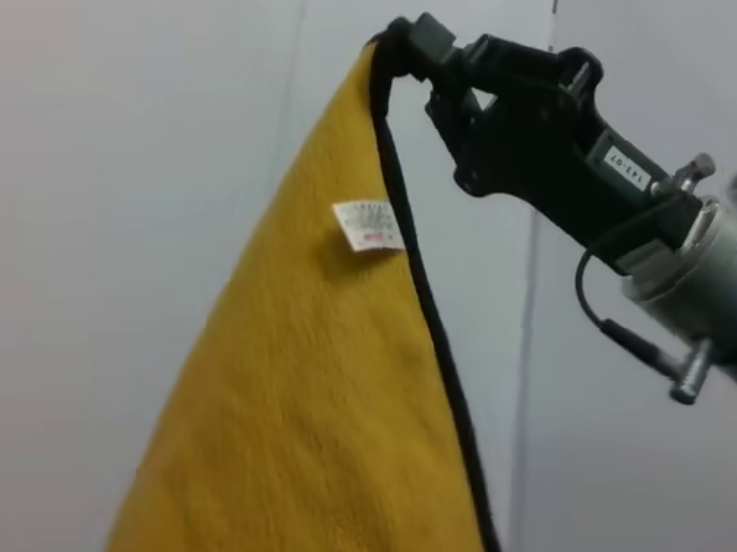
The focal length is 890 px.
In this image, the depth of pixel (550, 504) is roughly 83 cm.
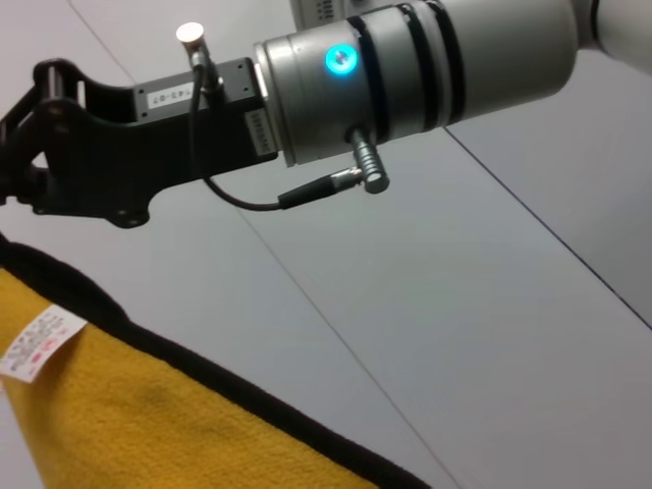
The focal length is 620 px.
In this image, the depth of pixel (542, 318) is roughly 66 cm.
